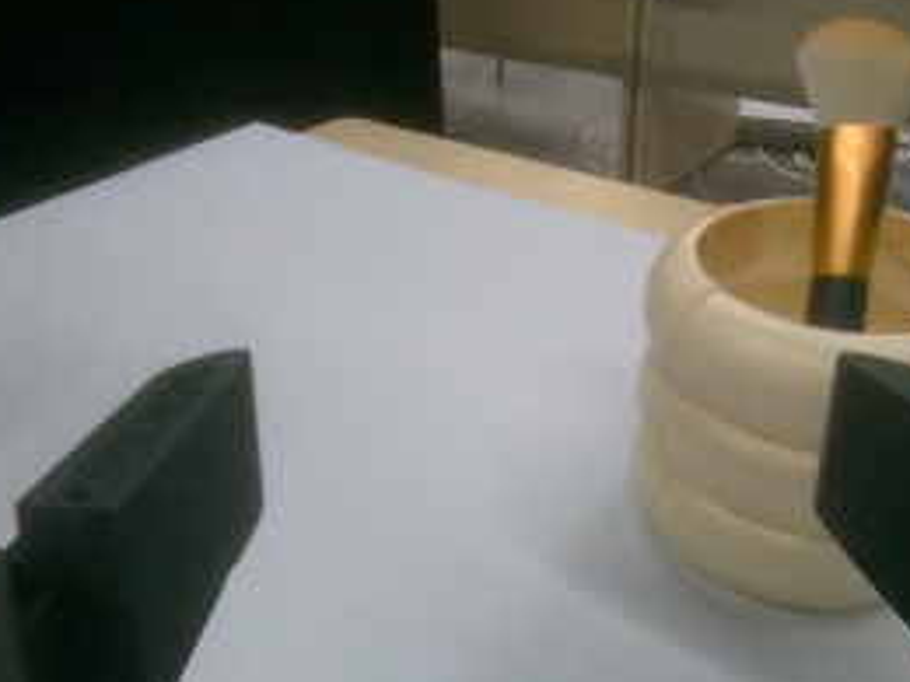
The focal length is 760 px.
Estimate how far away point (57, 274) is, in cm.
43.9
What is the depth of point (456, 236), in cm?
45.1
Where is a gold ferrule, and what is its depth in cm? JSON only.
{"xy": [859, 148], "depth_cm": 22.3}
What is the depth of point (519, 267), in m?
0.418
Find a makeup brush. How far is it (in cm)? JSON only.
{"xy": [862, 68], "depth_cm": 22.0}
